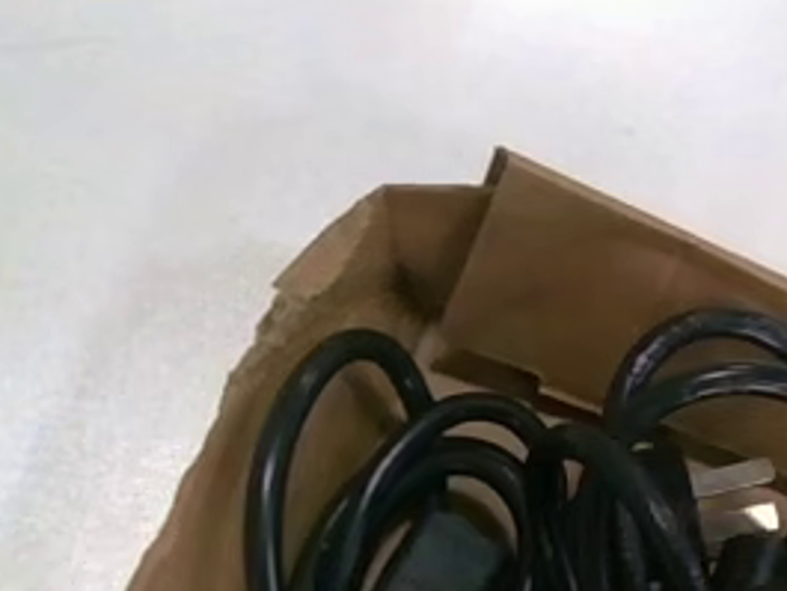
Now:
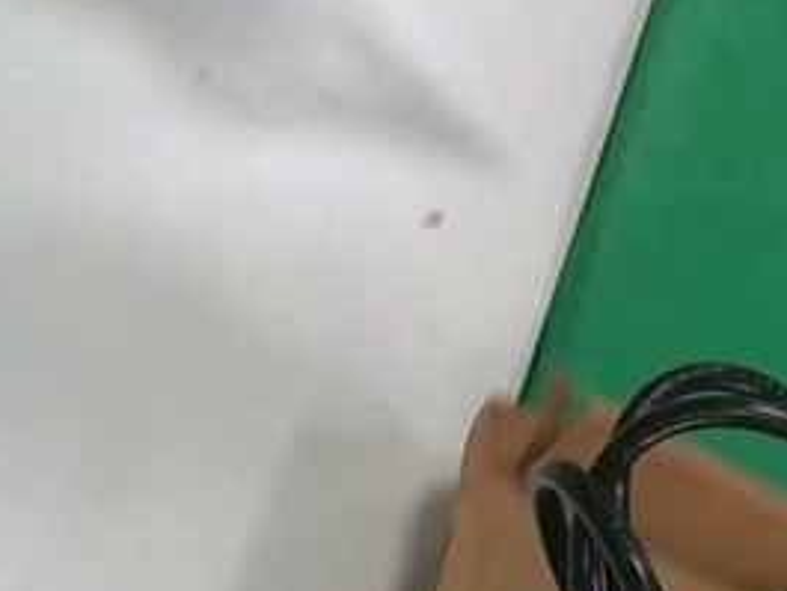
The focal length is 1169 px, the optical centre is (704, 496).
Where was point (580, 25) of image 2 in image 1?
out of view
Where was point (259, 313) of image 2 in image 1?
out of view
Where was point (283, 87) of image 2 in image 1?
out of view
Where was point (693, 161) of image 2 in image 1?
out of view
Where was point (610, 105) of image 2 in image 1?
out of view
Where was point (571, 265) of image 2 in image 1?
out of view
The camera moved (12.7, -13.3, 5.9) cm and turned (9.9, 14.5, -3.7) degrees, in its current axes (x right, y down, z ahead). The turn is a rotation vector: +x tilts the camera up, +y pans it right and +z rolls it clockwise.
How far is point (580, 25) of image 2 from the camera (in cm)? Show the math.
Same point in image 1: out of view, so can't triangulate
Depth ≈ 57.7 cm
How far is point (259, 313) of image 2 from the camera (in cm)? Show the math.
Same point in image 1: out of view, so can't triangulate
Depth ≈ 40.4 cm
